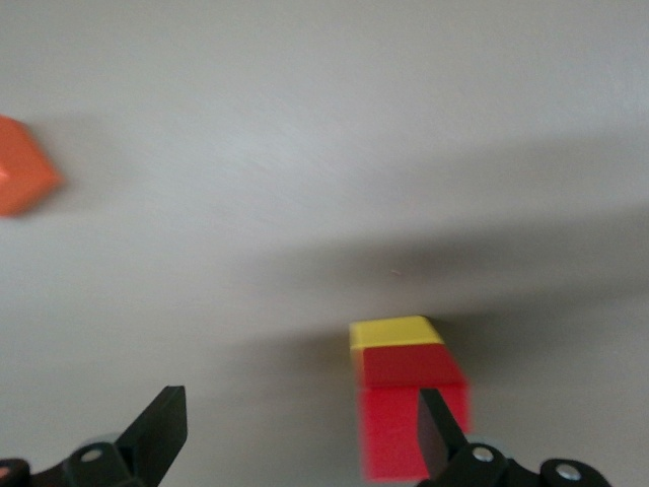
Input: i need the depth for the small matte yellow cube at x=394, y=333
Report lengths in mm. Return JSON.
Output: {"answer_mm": 249}
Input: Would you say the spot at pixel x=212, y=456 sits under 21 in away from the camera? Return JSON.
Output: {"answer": true}
